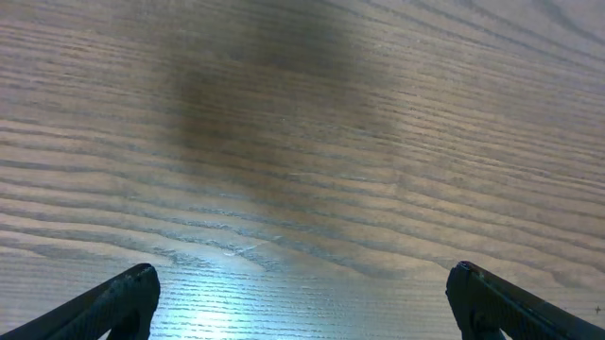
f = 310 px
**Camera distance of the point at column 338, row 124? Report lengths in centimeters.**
22.5 centimeters.

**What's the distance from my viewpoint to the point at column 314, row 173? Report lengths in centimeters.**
22.0 centimeters.

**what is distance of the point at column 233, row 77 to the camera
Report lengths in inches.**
8.3 inches.

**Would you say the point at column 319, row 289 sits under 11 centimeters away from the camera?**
No.

